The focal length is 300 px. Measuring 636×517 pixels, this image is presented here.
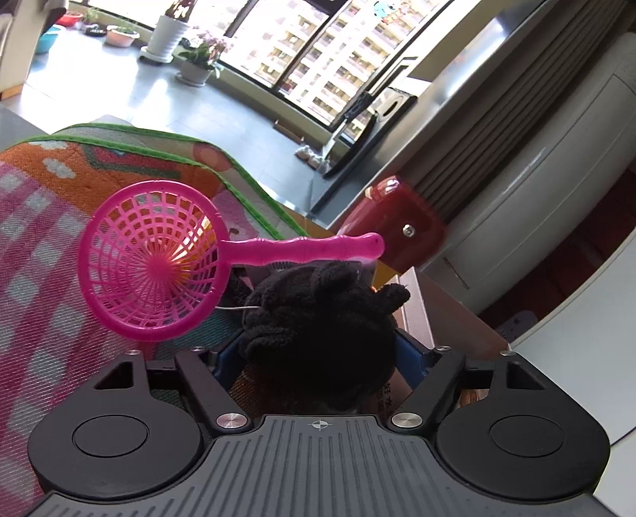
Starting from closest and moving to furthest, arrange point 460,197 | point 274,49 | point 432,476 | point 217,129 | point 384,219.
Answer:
point 432,476
point 384,219
point 460,197
point 217,129
point 274,49

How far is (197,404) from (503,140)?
114.7cm

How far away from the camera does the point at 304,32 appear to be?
6.819 ft

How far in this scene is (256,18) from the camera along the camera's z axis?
1.977 m

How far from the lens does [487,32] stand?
0.804 meters

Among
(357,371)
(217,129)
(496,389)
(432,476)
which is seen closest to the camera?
(432,476)

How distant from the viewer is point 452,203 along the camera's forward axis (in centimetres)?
100.2

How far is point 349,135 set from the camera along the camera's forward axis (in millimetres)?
2219

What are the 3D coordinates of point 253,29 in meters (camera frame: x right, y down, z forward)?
(-0.588, -2.092, 2.047)

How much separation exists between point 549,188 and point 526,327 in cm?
51.7

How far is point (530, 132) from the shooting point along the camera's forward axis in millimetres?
799

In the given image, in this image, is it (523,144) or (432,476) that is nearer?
(432,476)

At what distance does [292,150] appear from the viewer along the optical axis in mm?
2218

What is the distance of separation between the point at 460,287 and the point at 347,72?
7.569 ft

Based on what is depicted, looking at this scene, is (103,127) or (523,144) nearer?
(103,127)

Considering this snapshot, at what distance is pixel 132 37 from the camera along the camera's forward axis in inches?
67.47

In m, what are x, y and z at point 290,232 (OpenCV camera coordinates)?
(-0.027, -0.028, 0.291)

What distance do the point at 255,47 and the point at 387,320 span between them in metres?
2.912

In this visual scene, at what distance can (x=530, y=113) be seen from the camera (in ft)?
2.534

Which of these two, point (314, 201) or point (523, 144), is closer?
point (523, 144)

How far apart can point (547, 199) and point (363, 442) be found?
1000 mm

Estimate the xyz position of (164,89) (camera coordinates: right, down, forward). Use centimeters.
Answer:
(-108.5, -121.2, 163.9)

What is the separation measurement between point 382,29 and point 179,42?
179.3 centimetres
